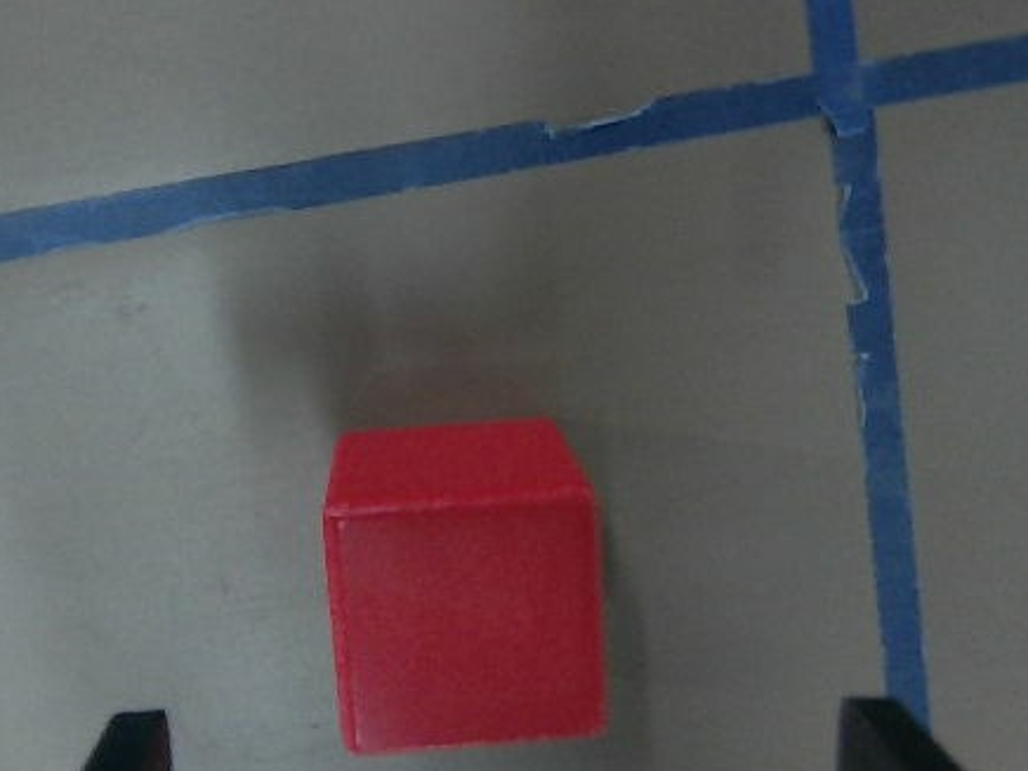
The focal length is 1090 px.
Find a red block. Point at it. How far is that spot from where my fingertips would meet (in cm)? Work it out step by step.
Where the fingertips would meet: pixel (496, 727), depth: about 16.0 cm
Red block: pixel (460, 531), depth: about 15.9 cm
Forward = object depth - fingertip depth = 15.9 - 16.0 = -0.1 cm
Right of the fingertips: about -0.5 cm
Down from the fingertips: about -2.9 cm
Straight-line distance = sqrt(forward^2 + right^2 + down^2) = sqrt((-0.1)^2 + (-0.5)^2 + (-2.9)^2) = 2.9 cm
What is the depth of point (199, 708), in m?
0.212
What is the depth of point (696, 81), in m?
0.187
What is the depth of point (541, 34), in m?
0.185
